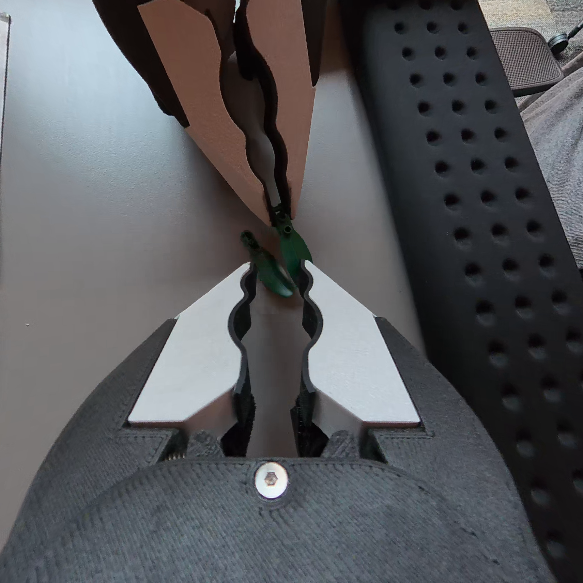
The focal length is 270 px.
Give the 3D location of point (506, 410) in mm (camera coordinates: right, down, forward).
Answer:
(108, 60, 145)

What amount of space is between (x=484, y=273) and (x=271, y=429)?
5.73 inches

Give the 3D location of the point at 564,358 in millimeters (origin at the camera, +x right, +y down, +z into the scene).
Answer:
(146, 36, 155)

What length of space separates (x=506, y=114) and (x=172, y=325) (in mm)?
239

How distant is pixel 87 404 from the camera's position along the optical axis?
6.6 centimetres

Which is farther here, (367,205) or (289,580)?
(367,205)

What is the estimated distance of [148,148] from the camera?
171 millimetres

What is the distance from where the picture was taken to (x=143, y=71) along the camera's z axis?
0.107 m

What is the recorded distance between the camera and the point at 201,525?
0.146 feet

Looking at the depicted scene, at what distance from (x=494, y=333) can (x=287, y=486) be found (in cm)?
15.0

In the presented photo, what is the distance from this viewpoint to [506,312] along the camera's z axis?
15.6 centimetres

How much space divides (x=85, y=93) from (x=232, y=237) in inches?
5.44

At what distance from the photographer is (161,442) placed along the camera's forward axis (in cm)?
5.9

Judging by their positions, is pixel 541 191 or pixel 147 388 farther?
pixel 541 191

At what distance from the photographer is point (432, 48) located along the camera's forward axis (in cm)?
18.7

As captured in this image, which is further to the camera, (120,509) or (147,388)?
(147,388)

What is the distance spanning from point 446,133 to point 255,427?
0.684 feet

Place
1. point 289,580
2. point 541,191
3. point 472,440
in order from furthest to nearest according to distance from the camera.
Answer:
point 541,191
point 472,440
point 289,580

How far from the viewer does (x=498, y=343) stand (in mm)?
152

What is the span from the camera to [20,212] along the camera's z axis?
0.501ft

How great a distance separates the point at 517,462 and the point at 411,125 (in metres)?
0.192

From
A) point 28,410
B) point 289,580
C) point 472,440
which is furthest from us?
point 28,410

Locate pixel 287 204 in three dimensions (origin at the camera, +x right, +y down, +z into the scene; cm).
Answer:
(-0.3, -4.9, 15.4)
